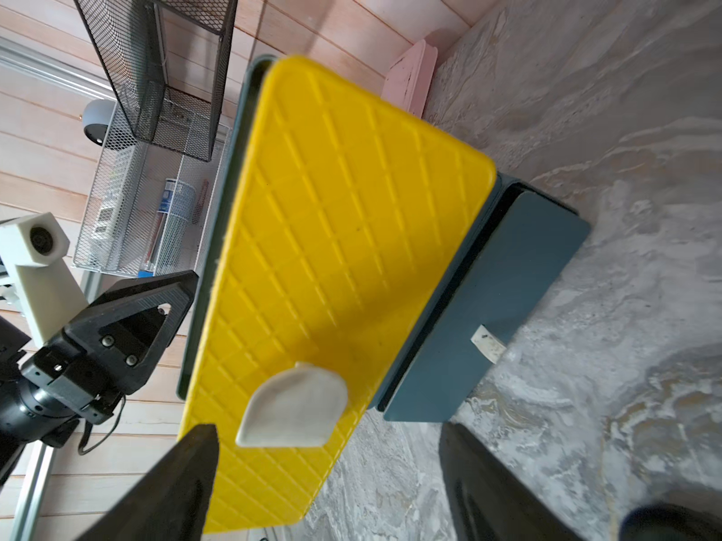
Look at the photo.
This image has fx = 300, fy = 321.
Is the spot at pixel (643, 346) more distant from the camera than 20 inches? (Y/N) N
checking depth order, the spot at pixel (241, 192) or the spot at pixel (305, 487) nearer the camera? That's the spot at pixel (241, 192).
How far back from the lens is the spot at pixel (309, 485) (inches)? The depth is 5.5 inches.
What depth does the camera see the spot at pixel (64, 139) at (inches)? Roughly 20.1 inches from the viewpoint.
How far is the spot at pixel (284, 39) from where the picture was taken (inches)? The spot at pixel (284, 39) sits about 18.9 inches away.
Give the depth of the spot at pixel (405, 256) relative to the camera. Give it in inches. Depth: 3.9 inches.
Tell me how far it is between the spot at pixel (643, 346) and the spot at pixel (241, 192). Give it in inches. I'd say 8.7 inches.
